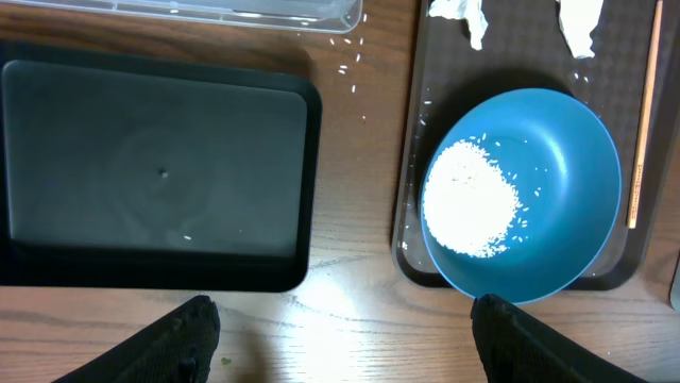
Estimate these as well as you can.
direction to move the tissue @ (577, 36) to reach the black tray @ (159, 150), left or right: left
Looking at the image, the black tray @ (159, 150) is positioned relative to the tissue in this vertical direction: down.
